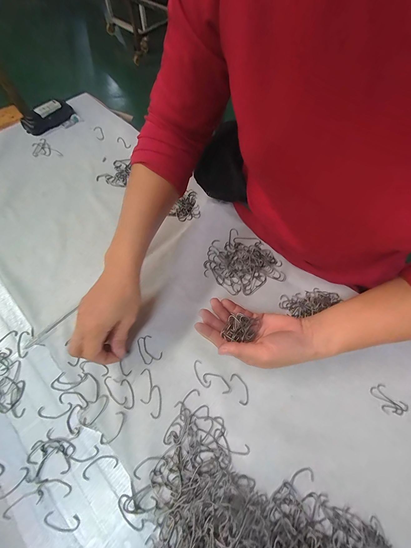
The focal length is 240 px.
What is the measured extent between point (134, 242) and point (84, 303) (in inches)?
3.69

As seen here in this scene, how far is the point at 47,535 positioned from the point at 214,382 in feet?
0.742

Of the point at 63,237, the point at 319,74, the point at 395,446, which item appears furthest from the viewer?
the point at 63,237

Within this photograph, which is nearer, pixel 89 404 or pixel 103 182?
pixel 89 404

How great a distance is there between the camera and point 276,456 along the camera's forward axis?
28.4 centimetres

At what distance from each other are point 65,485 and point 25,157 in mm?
567

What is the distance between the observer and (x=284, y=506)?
263 millimetres

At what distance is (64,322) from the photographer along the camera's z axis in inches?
13.67

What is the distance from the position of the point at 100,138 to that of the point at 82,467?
586 millimetres

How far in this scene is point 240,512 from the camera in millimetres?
256

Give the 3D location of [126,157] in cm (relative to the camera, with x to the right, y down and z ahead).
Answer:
(-16.6, -24.4, 51.3)

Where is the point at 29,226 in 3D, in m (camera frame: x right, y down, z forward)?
(-0.302, -0.082, 0.417)

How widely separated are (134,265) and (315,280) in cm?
26.9

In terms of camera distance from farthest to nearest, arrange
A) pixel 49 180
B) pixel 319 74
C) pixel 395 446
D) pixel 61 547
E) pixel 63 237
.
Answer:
pixel 49 180 > pixel 63 237 > pixel 395 446 > pixel 61 547 > pixel 319 74

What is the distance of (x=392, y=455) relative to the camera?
28.5 centimetres

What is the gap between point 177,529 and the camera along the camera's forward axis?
0.251 metres

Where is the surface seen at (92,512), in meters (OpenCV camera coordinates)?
(-0.120, 0.253, 0.259)

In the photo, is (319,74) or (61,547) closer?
(319,74)

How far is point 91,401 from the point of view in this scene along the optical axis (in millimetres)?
304

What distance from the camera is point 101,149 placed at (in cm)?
51.5

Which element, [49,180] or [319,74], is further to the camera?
[49,180]

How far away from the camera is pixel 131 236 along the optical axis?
0.983 feet

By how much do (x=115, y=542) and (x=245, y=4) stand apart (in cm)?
47.2
